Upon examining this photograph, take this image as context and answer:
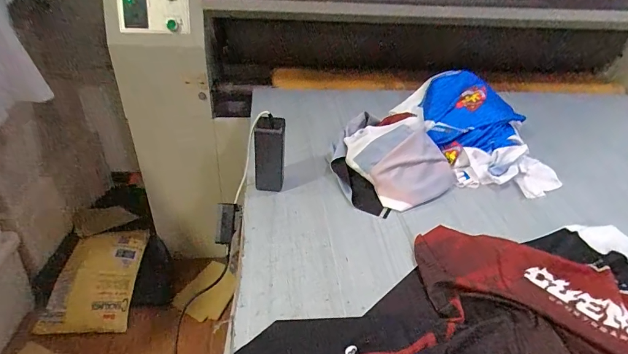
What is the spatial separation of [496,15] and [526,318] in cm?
103.2

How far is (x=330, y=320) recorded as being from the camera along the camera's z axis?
45.9cm

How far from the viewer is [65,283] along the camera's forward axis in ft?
4.06

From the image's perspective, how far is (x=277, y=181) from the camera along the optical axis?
0.68 meters

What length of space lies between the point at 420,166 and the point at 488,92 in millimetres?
294

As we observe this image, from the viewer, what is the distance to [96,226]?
66.36 inches

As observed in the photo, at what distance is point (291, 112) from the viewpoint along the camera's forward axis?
1.21 m

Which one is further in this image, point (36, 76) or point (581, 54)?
point (581, 54)

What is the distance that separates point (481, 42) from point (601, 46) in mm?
362

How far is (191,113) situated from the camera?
1.27m

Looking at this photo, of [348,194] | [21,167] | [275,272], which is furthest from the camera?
[21,167]

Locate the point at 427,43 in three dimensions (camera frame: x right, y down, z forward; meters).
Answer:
(0.377, -0.443, 1.214)

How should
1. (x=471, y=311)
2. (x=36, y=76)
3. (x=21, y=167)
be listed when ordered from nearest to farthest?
(x=471, y=311) → (x=36, y=76) → (x=21, y=167)

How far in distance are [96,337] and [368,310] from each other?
111.0 centimetres

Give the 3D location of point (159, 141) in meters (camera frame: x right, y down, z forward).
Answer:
(-0.659, -0.151, 1.522)

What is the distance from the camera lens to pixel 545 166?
0.78 m

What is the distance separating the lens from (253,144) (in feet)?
2.17

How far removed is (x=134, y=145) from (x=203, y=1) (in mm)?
814

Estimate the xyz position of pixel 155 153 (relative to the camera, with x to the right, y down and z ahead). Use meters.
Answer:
(-0.707, -0.103, 1.589)

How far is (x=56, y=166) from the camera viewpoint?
1.25m

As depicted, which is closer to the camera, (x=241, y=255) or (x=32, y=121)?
(x=241, y=255)

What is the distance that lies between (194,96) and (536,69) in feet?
3.82
